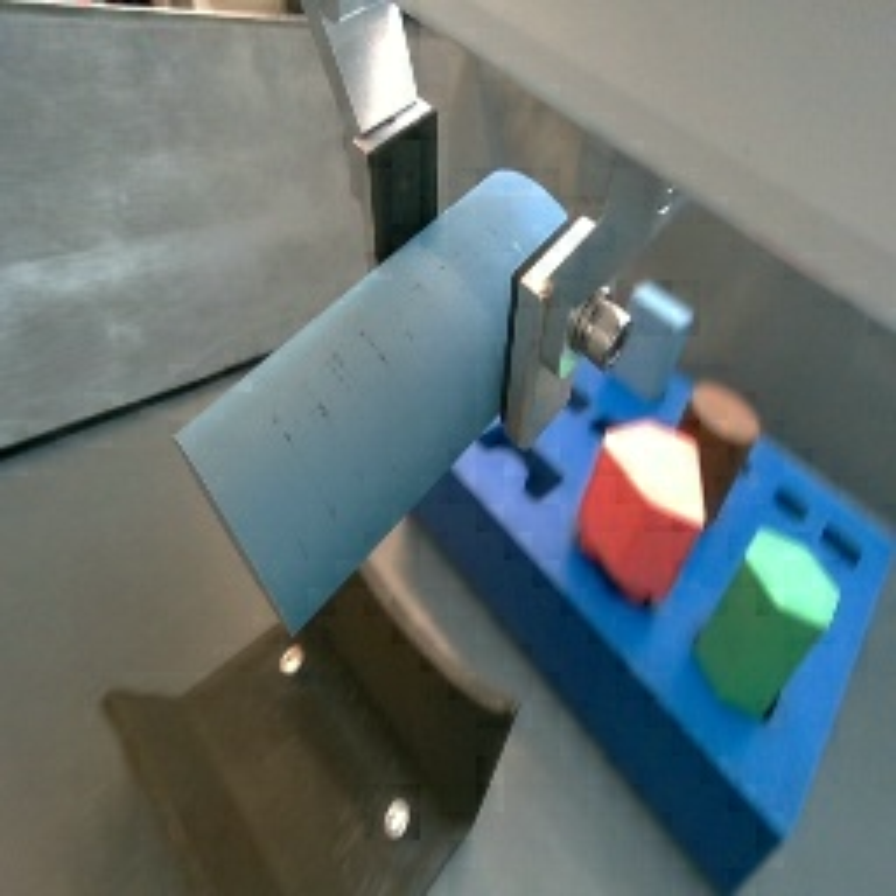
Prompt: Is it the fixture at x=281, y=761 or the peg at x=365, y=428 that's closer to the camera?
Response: peg

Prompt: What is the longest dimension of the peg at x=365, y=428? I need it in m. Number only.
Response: 0.103

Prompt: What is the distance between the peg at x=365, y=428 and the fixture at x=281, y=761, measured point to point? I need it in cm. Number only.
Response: 17.2

